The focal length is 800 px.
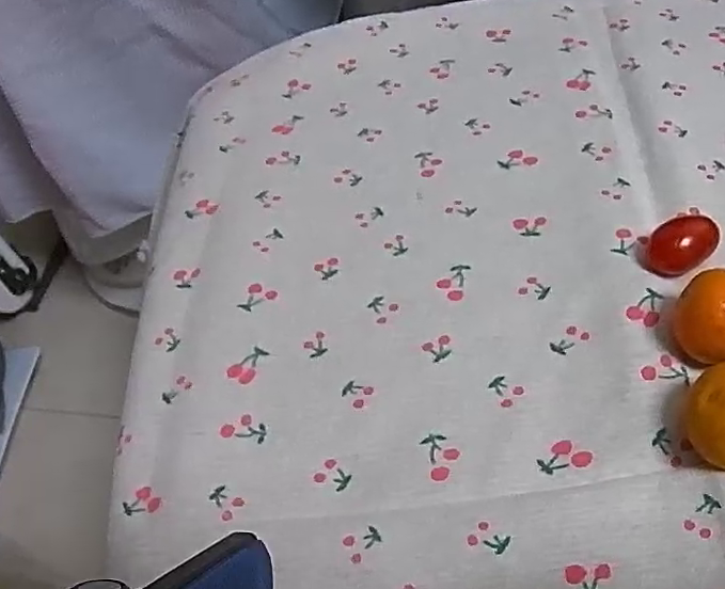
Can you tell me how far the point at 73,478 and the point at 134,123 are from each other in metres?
0.346

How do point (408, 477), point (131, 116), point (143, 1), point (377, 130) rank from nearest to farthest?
1. point (408, 477)
2. point (377, 130)
3. point (143, 1)
4. point (131, 116)

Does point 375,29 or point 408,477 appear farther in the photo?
point 375,29

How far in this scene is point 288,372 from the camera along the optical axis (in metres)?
0.307

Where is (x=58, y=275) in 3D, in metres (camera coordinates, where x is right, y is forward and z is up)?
(-0.393, 0.972, 0.028)

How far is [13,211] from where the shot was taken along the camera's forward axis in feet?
2.598

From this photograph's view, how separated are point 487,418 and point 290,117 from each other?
22.3 centimetres

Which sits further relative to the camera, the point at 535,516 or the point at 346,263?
the point at 346,263

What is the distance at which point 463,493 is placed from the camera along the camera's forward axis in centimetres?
25.3

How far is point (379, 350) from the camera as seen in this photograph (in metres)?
0.304

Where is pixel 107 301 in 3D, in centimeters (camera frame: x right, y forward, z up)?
(-29.6, 88.9, -0.5)

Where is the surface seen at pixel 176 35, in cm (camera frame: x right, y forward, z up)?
(-16.4, 64.0, 21.7)

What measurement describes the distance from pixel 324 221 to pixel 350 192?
2.1 centimetres

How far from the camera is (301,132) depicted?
413 mm

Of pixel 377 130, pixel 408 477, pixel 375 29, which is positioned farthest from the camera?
pixel 375 29

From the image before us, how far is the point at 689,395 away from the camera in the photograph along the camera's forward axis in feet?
0.772

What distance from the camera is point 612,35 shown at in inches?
16.01

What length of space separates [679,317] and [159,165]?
1.804 ft

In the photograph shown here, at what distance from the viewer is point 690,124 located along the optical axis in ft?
1.135

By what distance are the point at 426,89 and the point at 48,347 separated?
0.649m

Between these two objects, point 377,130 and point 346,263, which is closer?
point 346,263

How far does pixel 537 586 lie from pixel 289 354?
13.6 cm

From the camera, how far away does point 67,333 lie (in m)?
0.896
